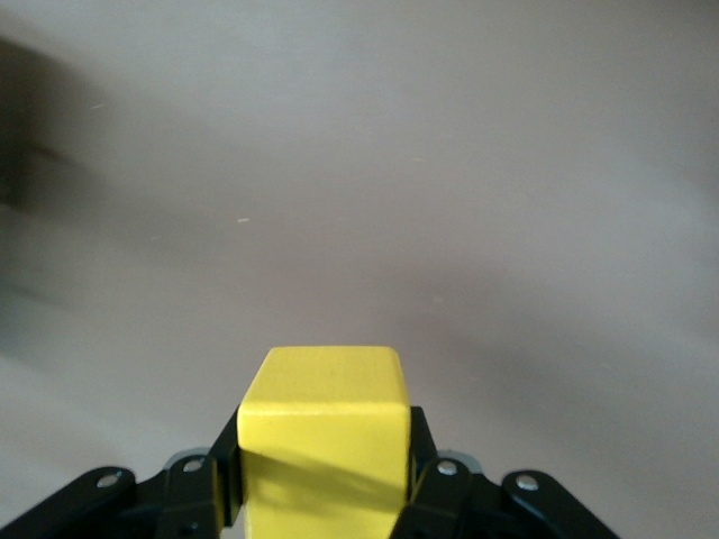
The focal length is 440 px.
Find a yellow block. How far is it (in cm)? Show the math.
Location: (322, 418)
Edge pixels: (239, 442), (408, 442)
Span in the image = 408 - 239 = 169 px
Actual span ~ 4.9 cm
Distance from the camera = focal length * actual span / span in the image = 440 * 4.9 / 169 = 12.8 cm
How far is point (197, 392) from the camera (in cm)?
52.2
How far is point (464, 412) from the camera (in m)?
0.491
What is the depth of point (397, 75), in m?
0.408
